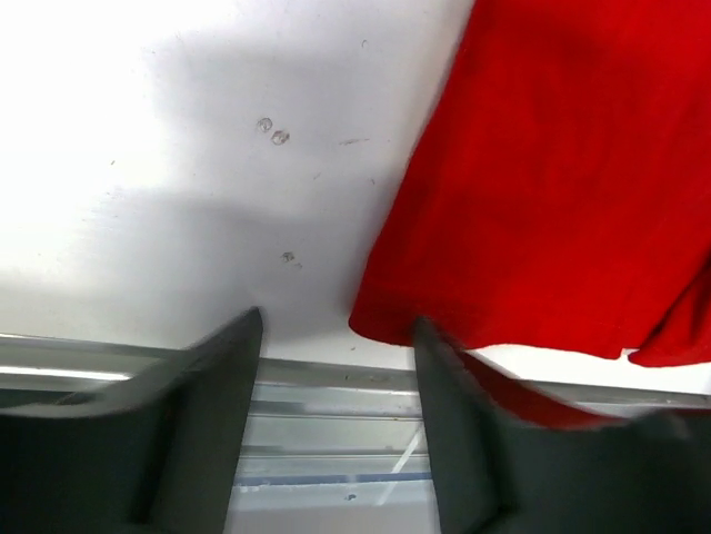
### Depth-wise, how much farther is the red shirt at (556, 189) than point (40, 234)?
The red shirt at (556, 189) is farther by 28 mm.

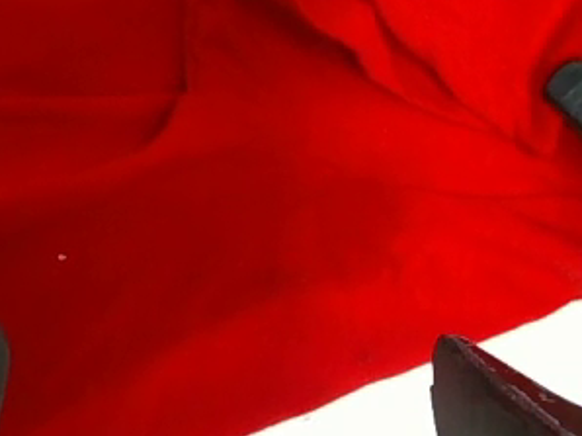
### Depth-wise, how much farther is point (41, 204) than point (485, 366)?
Point (41, 204) is farther by 38 mm.

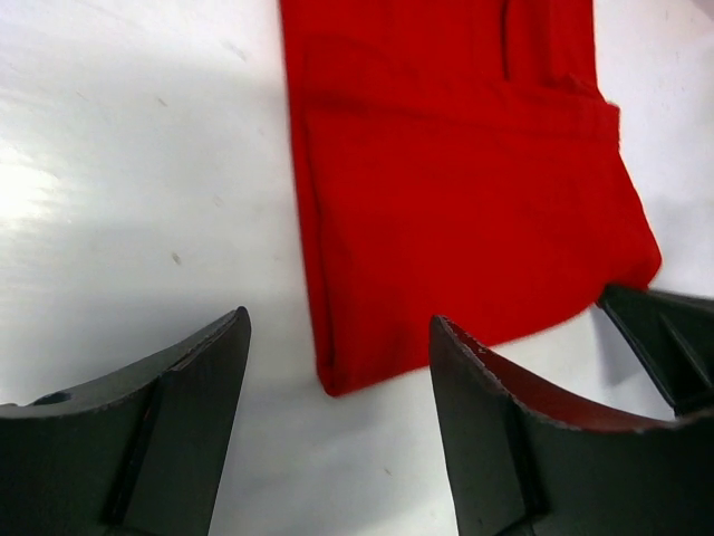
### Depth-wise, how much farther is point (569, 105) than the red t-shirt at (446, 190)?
Point (569, 105) is farther by 52 mm.

